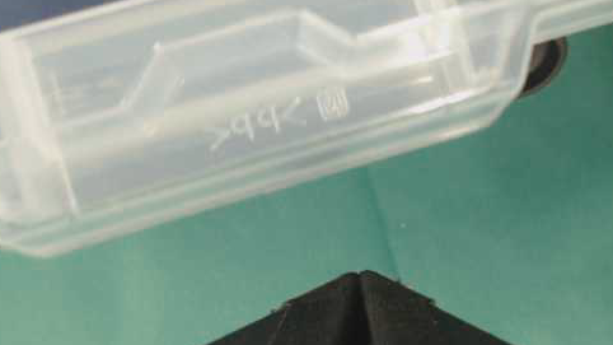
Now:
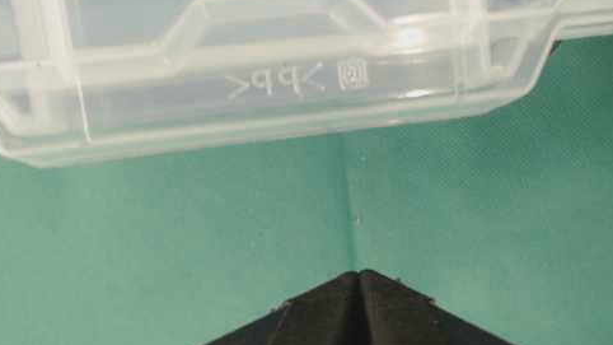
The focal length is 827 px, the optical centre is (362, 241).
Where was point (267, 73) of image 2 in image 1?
[246, 117]
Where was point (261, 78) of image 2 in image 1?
[240, 123]
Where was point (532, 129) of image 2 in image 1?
[570, 163]
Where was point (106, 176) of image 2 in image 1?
[148, 281]
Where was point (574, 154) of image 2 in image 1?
out of view
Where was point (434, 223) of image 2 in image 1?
[486, 276]
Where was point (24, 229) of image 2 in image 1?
out of view
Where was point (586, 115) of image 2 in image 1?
out of view
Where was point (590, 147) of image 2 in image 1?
out of view
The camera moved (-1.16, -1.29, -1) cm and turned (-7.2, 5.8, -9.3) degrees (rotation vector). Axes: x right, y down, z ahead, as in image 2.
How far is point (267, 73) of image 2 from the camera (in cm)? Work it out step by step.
Same point in image 1: (246, 117)
Lens distortion: small
Corrected for the turn = (246, 117) rotated by (7.2, -5.8, 9.3) degrees = (186, -20)
Shift in y = -20 - 73 = -93 px
Pixels from centre = -20 - 241 = -261 px
Depth = (focal length * move down - pixels from centre * move ahead) / shift = (827 * (-1.29) - (-261) * (-1)) / (-93) = (-1066.83 - 261) / (-93) = -1327.83 / (-93) = 14.3 cm
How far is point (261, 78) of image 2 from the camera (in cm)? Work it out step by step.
Same point in image 1: (240, 123)
Lens distortion: small
Corrected for the turn = (240, 123) rotated by (7.2, -5.8, 9.3) degrees = (179, -15)
Shift in y = -15 - 78 = -93 px
Pixels from centre = -15 - 241 = -256 px
Depth = (focal length * move down - pixels from centre * move ahead) / shift = (827 * (-1.29) - (-256) * (-1)) / (-93) = (-1066.83 - 256) / (-93) = -1322.83 / (-93) = 14.2 cm
